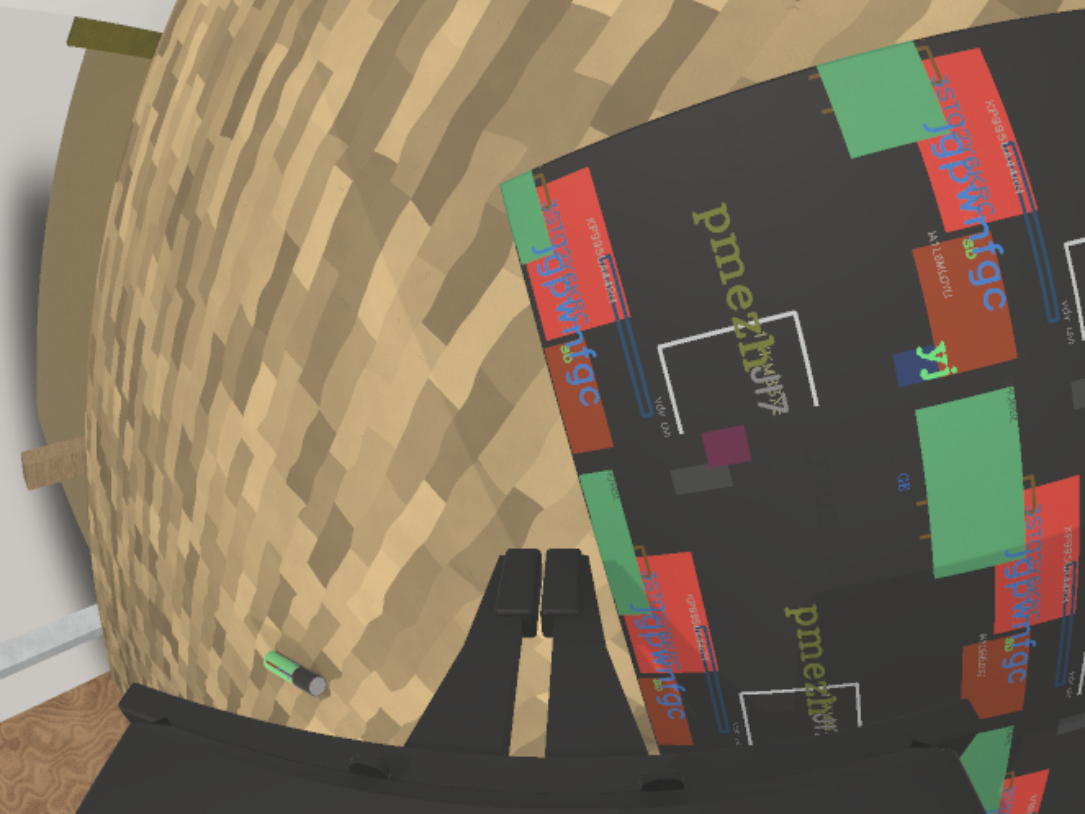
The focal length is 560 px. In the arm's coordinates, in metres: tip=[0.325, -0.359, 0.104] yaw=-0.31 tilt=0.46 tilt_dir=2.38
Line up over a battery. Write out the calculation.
Battery: pixel (295, 673)
Going straight down, the gripper lands at: (656, 457)
Gap right in the image ≈ -0.219 m
Gap up in the image ≈ -0.169 m
Image right, in the arm's axes = (cos(yaw), sin(yaw)) = (cos(-0.31), sin(-0.31)) = (0.952, -0.305)
Image up, in the arm's axes = (-sin(yaw), cos(yaw)) = (0.305, 0.952)
Move = gap right × image right + gap up × image up = -0.219 × (0.952, -0.305) + (-0.169) × (0.305, 0.952) = (-0.260, -0.094) m
New position = tip + move = (0.325, -0.359) + (-0.260, -0.094) = (0.065, -0.453) m
Distance to move = √((-0.260)² + (-0.094)²) = 0.276 m
Lined up before the move (within 0.02 m)? 0.276 ≥ 0.02, so no
